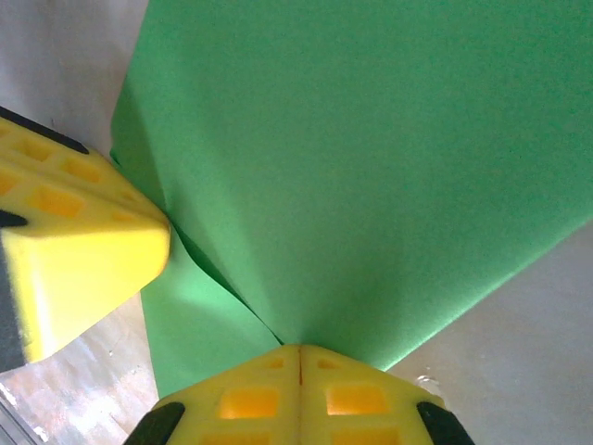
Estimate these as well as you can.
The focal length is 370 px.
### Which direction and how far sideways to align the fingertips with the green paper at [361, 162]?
right by 0.012 metres

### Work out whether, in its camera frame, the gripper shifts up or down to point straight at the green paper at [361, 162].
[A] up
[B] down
[A]

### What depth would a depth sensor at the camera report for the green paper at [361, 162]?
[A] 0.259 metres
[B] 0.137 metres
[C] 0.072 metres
[C]

